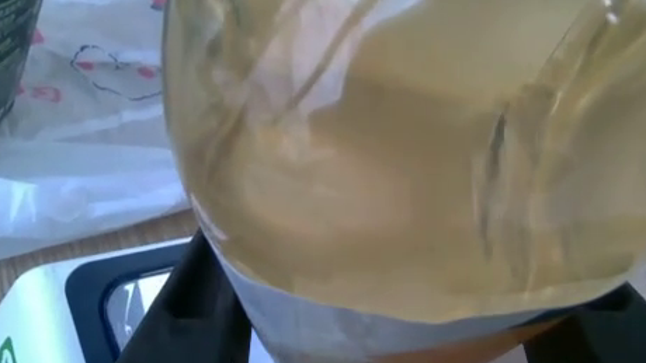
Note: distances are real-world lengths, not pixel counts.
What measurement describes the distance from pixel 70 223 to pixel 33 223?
1.5cm

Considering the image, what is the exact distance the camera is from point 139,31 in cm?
33.5

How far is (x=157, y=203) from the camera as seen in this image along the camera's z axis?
0.221 m

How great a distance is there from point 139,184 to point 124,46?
15.7cm

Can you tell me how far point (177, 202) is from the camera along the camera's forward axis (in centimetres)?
22.9

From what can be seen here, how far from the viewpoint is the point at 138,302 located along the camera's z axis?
157mm

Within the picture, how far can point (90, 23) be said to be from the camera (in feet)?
1.028

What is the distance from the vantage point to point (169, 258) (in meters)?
0.173

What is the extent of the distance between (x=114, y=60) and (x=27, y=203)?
6.94 inches

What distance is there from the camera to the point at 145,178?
225 millimetres

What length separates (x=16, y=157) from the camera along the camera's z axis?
0.237 metres

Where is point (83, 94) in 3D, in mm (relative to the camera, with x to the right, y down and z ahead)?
(-152, -55, 296)

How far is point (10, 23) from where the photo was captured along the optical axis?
196 millimetres

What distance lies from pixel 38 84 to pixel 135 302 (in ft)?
0.615

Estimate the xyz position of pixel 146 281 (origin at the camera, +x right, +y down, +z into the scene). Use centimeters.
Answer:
(-6.2, 3.5, 16.2)

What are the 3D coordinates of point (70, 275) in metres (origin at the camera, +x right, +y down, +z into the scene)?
(-0.084, 0.031, 0.153)

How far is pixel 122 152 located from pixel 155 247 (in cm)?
12.5
